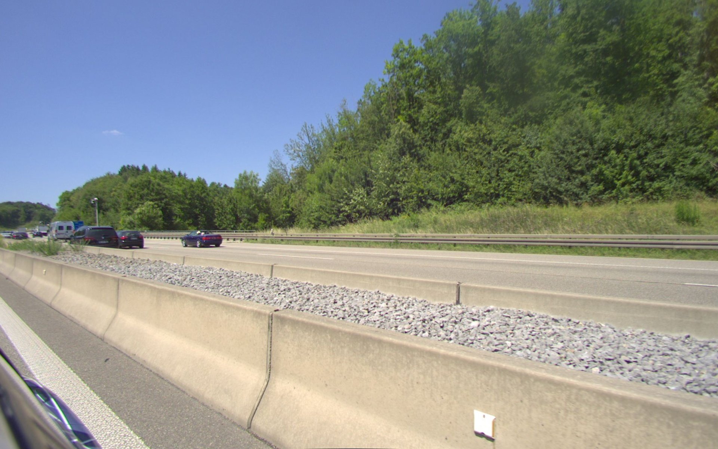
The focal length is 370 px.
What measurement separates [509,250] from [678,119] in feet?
43.3

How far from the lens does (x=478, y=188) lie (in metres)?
27.5

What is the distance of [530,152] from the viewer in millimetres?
27835

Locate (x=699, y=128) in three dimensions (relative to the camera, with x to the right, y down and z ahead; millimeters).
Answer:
(19187, -5092, 20706)

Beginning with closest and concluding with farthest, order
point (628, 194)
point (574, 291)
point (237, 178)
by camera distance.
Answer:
point (574, 291) → point (628, 194) → point (237, 178)

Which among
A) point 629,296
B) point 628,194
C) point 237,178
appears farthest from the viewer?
point 237,178

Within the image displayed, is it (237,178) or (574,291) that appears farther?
(237,178)

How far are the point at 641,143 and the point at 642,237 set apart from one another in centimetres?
1026

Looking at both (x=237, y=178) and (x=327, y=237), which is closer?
(x=327, y=237)

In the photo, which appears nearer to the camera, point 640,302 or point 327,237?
point 640,302

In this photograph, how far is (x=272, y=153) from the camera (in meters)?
71.6

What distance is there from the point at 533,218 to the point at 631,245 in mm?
6296

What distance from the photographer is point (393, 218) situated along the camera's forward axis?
3285 centimetres

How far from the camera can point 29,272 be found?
9876 mm

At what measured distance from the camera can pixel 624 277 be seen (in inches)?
385

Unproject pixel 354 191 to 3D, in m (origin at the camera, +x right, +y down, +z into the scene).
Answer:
(0.09, -2.92, 35.72)

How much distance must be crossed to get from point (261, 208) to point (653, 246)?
159ft

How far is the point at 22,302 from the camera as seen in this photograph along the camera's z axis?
7871mm

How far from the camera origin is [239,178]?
51869 millimetres

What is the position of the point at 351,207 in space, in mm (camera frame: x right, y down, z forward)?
(-165, -1421, 35342)

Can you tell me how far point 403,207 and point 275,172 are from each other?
39763 millimetres

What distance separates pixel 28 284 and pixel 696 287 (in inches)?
610

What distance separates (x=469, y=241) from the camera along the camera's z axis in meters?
21.1
